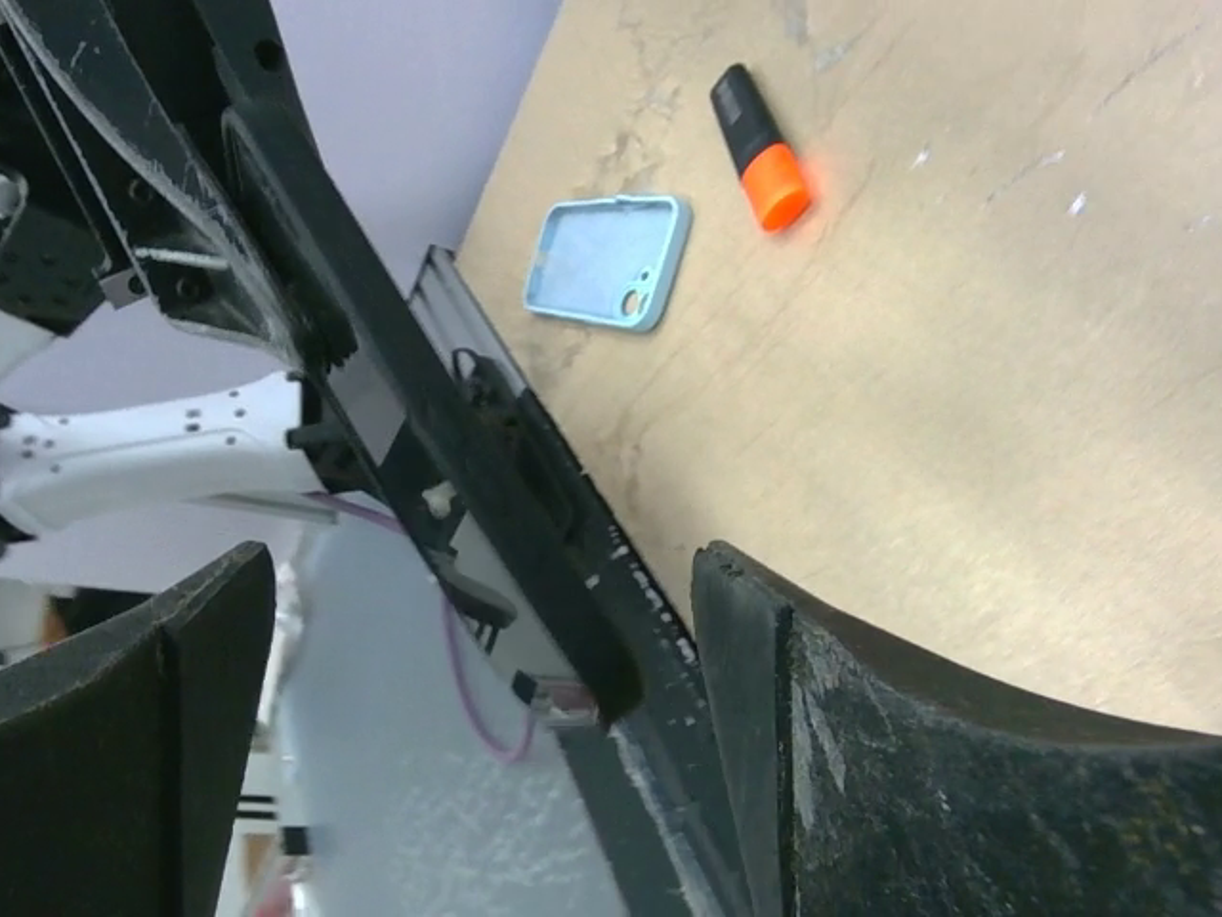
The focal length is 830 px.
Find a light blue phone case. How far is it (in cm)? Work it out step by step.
Location: (610, 247)
Edge pixels: (595, 322), (618, 197)
Apparent size = √((618 - 595)² + (322 - 197)²) = 127 px
Physical size ≈ 7.9 cm
Depth = focal length · physical size / apparent size = 830 · 7.9 / 127 = 51.6 cm
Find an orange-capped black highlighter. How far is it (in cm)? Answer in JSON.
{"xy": [760, 153], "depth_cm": 38.8}
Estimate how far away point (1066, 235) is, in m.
0.274
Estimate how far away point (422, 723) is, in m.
0.624
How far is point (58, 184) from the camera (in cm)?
31.2
